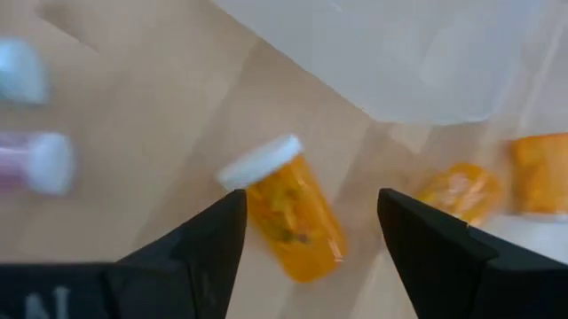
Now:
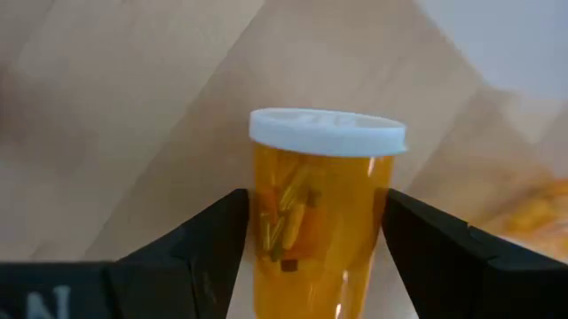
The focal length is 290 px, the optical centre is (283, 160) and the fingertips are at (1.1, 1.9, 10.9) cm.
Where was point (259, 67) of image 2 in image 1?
[229, 128]
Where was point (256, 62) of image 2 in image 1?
[226, 125]
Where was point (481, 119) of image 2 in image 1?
[377, 141]
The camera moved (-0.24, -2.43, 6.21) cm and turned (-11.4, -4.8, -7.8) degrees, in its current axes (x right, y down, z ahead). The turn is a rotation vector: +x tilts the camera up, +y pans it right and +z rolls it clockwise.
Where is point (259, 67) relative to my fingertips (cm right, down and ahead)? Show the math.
In image 1: (229, 128)
Lens distortion: small
Corrected for the turn = (229, 128) rotated by (11.4, 4.8, 7.8) degrees = (261, 63)
Disparity in y = 63 − 67 = -4 px, too small to triangulate
Estimated depth ≈ 9.8 cm
Right of the camera = (x − centre x) × depth / focal length = (259 − 283) × 9.8 / 290 = -0.8 cm
Down from the camera = (y − centre y) × depth / focal length = (67 − 160) × 9.8 / 290 = -3.1 cm
Offset = (right, down, depth) − fingertips = (-0.8, -3.1, 9.8) − (1.1, 1.9, 10.9) = (-1.9, -5.0, -1.1) cm
Would the fingertips close on that exact spot? no
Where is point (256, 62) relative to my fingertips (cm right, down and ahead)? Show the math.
In image 1: (226, 125)
Lens distortion: small
Corrected for the turn = (226, 125) rotated by (11.4, 4.8, 7.8) degrees = (258, 59)
Disparity in y = 59 − 62 = -3 px, too small to triangulate
Estimated depth ≈ 9.8 cm
Right of the camera = (x − centre x) × depth / focal length = (256 − 283) × 9.8 / 290 = -0.9 cm
Down from the camera = (y − centre y) × depth / focal length = (62 − 160) × 9.8 / 290 = -3.3 cm
Offset = (right, down, depth) − fingertips = (-0.9, -3.3, 9.8) − (1.1, 1.9, 10.9) = (-2.0, -5.2, -1.1) cm
Would the fingertips close on that exact spot? no
